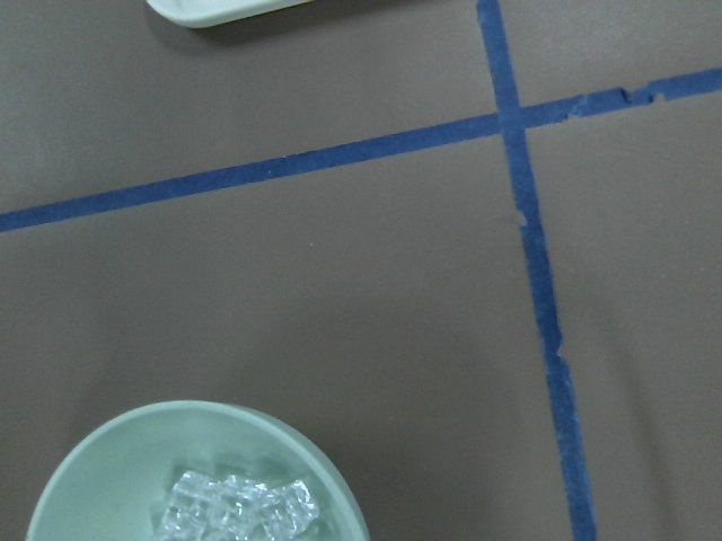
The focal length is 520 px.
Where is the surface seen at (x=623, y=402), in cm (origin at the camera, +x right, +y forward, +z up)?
(10.8, 21.5, -5.5)

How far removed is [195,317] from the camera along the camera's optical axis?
25.3 cm

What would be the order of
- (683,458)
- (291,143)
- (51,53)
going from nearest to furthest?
(683,458), (291,143), (51,53)

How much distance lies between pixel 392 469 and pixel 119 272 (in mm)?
165

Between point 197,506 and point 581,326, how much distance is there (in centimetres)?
18.4

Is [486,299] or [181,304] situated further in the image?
[181,304]

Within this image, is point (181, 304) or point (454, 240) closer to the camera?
point (454, 240)

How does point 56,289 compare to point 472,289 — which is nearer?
point 472,289

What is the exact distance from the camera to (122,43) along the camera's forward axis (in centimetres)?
27.4

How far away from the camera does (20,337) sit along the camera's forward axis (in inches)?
10.65

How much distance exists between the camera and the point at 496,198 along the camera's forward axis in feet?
0.760

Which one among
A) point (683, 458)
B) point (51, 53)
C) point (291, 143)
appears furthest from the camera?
point (51, 53)

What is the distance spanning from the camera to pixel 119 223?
0.871 ft

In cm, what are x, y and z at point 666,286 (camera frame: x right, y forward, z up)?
(12.6, 21.6, -0.7)

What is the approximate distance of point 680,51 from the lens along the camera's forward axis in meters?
0.223

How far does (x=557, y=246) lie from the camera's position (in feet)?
0.739

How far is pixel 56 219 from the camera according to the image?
0.273m

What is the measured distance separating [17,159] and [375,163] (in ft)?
0.642

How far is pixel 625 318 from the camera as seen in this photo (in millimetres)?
218

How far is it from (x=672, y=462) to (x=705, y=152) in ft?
0.422

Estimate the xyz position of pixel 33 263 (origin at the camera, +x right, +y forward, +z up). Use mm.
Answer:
(-173, 273, 3)

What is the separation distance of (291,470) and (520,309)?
4.80 inches

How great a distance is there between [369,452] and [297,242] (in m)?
0.101
